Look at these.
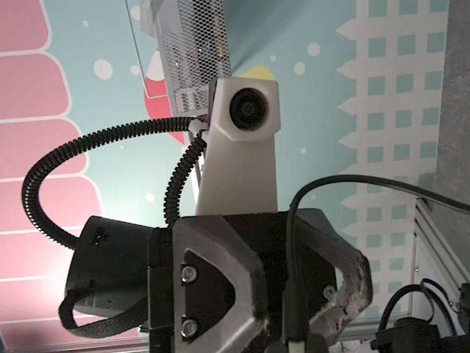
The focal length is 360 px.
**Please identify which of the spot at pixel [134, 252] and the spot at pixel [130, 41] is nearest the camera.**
the spot at pixel [134, 252]

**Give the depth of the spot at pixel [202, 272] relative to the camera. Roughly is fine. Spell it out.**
seventeen centimetres

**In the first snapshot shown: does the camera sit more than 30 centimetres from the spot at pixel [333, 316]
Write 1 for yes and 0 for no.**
0

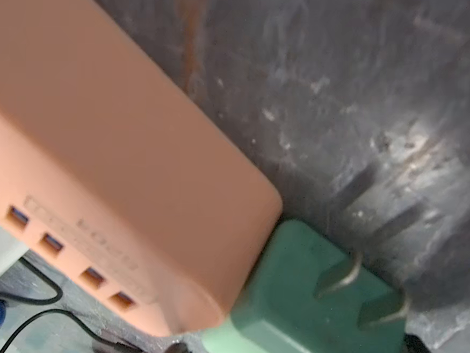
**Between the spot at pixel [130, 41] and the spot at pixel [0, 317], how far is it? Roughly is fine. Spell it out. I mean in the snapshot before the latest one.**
sixty-seven centimetres

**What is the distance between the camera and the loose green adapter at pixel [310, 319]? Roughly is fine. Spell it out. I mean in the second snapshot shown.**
eight centimetres

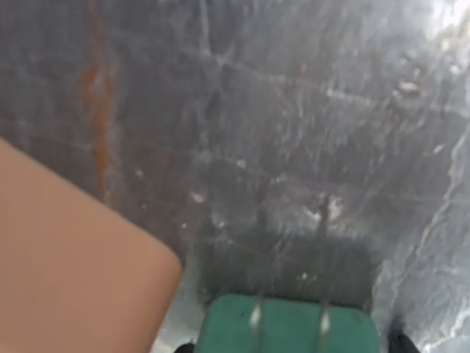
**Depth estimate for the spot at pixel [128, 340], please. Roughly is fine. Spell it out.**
seven centimetres

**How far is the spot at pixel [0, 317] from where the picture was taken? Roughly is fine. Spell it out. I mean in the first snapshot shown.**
ninety-one centimetres

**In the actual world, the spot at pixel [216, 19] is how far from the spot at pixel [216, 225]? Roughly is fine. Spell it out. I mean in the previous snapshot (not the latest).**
four centimetres

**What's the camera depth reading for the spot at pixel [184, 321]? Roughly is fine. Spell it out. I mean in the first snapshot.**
seventeen centimetres

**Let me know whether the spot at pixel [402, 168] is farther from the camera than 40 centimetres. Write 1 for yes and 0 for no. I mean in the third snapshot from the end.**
1

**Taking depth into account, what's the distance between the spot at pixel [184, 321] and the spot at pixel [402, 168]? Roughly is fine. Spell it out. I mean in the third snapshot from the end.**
sixty centimetres

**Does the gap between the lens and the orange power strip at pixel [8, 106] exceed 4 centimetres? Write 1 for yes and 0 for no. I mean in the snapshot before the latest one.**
1

